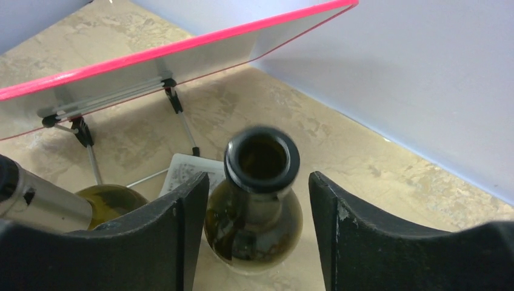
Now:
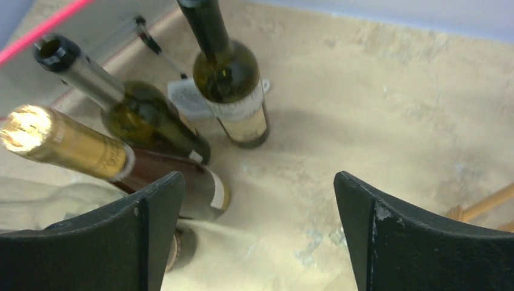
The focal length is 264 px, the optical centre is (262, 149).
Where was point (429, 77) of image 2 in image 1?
hidden
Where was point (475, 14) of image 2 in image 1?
out of view
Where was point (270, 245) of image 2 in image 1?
out of view
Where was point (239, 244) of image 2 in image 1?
out of view
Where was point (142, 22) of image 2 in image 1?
[171, 84]
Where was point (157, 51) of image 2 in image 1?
[178, 111]
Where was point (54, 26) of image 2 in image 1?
[26, 93]
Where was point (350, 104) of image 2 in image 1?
hidden
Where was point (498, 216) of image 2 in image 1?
out of view
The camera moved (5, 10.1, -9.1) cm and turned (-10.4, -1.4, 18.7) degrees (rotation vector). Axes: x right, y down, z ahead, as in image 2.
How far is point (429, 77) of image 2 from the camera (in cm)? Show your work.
In image 1: hidden, so can't triangulate
Depth by eye ≈ 45.9 cm
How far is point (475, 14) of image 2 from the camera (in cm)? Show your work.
In image 1: out of view, so can't triangulate
Depth by eye ≈ 44.1 cm
